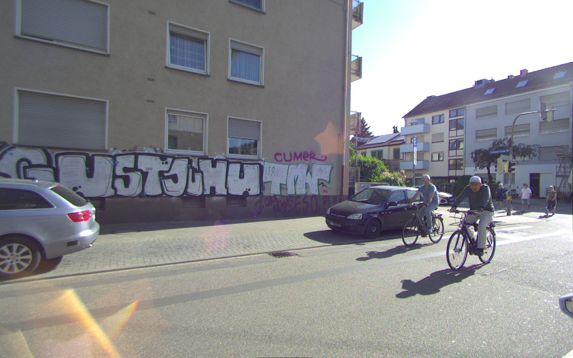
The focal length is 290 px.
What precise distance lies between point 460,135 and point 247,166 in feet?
132

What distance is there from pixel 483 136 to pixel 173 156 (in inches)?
1649

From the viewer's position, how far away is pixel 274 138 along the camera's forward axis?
1167cm

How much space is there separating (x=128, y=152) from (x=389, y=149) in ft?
160

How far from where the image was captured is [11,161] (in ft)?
25.4

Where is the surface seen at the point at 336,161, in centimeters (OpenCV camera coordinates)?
(216, -85, 1323)

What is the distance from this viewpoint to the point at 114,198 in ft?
29.4

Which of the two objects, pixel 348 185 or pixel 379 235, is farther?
pixel 348 185

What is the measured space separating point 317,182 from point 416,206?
5615 millimetres

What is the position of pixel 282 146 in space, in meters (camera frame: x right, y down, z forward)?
(-0.24, -1.37, 11.89)

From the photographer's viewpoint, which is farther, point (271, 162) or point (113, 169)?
point (271, 162)

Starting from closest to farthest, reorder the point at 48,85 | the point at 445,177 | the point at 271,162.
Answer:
the point at 48,85 < the point at 271,162 < the point at 445,177

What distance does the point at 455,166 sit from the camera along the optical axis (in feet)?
138

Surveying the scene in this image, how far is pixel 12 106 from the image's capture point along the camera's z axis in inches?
304

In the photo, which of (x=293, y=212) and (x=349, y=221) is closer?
(x=349, y=221)

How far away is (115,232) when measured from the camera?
752 cm

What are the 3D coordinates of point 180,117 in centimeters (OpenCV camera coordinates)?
(-371, -208, 1007)

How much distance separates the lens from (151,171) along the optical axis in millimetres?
9433

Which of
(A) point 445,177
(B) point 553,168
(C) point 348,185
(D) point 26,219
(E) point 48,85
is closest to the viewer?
(D) point 26,219

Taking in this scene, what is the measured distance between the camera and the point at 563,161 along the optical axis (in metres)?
31.7

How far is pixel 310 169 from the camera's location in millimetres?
12585

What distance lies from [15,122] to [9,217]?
16.3 feet

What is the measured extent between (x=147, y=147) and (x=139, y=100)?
56.7 inches
